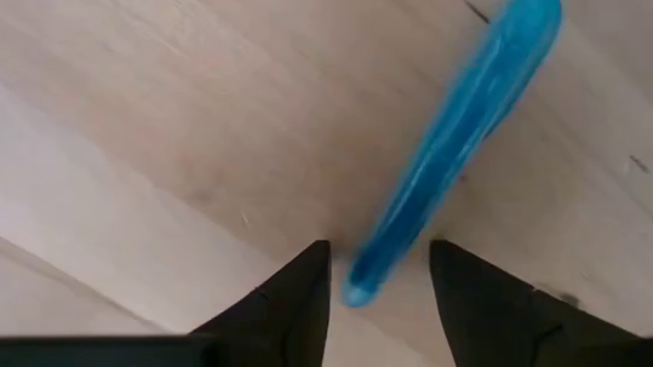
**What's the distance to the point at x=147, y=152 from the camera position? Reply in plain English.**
It's 10.6 centimeters away.

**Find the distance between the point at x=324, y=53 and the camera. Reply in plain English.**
It's roughly 9.2 centimeters from the lens.

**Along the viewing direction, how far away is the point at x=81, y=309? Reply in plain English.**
The depth is 12.9 centimeters.

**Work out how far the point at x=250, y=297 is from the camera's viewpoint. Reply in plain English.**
7.2 centimeters, roughly.

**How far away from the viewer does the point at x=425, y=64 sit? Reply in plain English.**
9.0 centimeters, roughly.

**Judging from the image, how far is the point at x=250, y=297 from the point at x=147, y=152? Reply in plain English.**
Approximately 5.5 centimeters.

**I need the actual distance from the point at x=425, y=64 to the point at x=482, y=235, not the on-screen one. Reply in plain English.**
About 4.9 centimeters.

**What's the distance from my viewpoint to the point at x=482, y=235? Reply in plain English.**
Depth: 10.6 centimeters.

